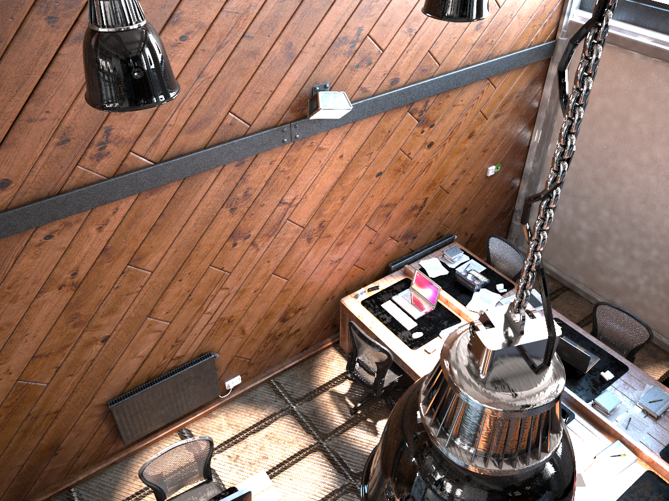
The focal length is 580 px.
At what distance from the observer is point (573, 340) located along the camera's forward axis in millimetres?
5720

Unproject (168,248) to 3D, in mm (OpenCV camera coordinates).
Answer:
(-1327, -13, 4625)

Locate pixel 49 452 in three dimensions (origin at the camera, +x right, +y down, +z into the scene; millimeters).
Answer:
(-2445, 1737, 4978)

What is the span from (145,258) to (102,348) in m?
0.88

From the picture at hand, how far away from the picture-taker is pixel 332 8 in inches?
172

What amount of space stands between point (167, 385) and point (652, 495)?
412 centimetres

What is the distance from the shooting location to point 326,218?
18.2ft

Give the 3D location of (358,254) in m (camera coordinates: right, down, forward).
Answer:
(0.25, 0.04, 6.14)

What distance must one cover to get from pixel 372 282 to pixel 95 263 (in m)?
3.16

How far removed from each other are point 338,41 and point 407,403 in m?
3.96

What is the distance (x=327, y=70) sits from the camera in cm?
464

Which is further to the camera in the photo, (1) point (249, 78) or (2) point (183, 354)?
(2) point (183, 354)

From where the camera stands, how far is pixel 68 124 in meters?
3.65

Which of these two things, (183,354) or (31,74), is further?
(183,354)

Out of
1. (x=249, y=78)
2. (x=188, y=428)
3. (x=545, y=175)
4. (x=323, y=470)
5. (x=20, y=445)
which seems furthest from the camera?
(x=545, y=175)

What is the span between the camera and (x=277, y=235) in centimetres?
527

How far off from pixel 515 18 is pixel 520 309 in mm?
5554

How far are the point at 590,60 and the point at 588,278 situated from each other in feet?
23.5

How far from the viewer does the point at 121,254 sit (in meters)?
4.39

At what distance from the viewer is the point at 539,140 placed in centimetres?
694

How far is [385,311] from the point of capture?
6.02m

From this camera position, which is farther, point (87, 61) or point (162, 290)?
point (162, 290)

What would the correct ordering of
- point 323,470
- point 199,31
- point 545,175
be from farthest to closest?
point 545,175 → point 323,470 → point 199,31
